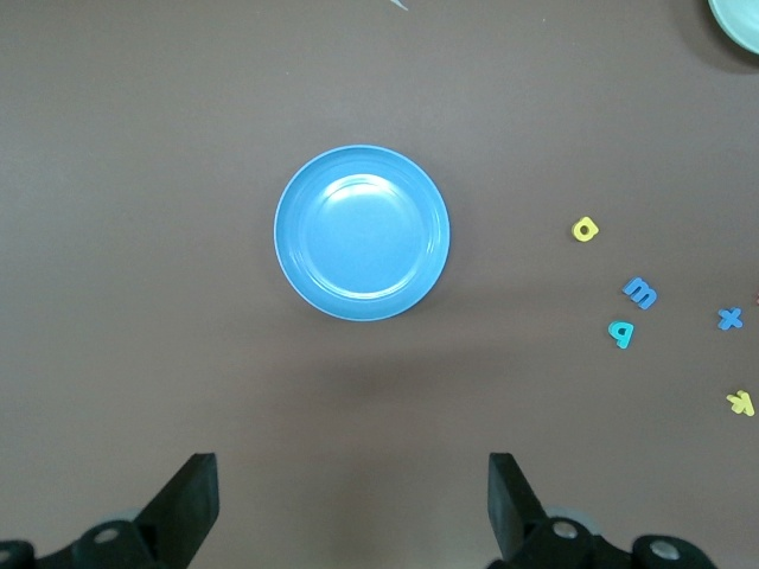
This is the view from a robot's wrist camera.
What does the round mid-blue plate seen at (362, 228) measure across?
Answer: 20 cm.
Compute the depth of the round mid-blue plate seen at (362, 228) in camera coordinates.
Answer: 53 cm.
